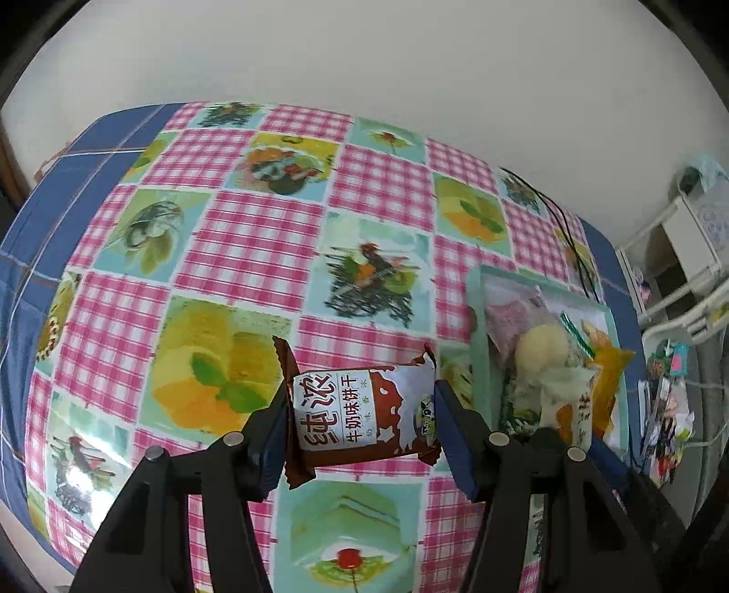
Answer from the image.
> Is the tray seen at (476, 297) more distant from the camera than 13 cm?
yes
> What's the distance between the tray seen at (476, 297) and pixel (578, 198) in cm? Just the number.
45.3
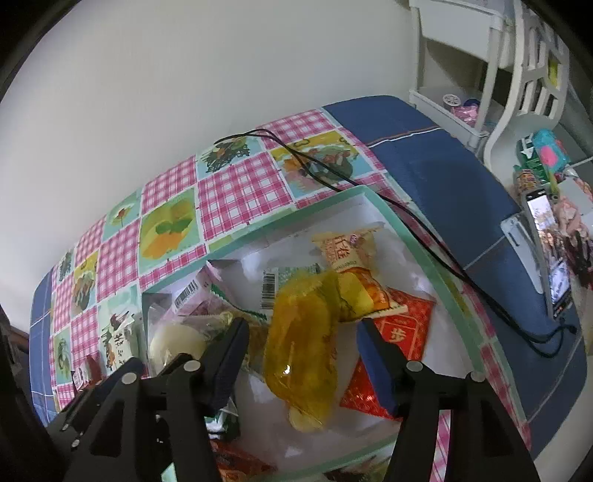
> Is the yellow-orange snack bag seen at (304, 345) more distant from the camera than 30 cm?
no
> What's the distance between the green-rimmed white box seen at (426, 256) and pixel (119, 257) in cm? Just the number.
42.7
